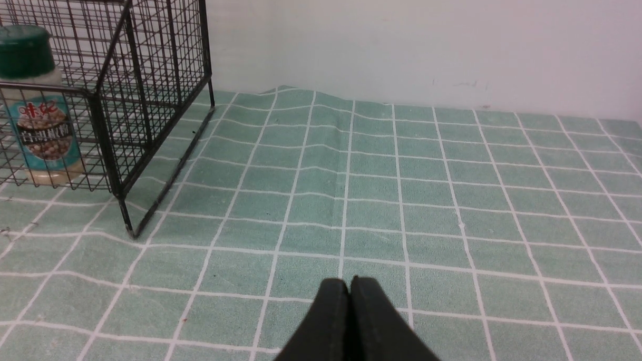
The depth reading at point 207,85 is 570 millimeters.
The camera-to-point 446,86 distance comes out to 568 millimeters.
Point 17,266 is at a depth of 338 millimeters.
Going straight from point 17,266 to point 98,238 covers 54 millimeters.
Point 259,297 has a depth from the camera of 323 millimeters.
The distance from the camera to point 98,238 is 364 millimeters.
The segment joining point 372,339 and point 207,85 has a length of 525 millimeters.
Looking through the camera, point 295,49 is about 557 millimeters away.
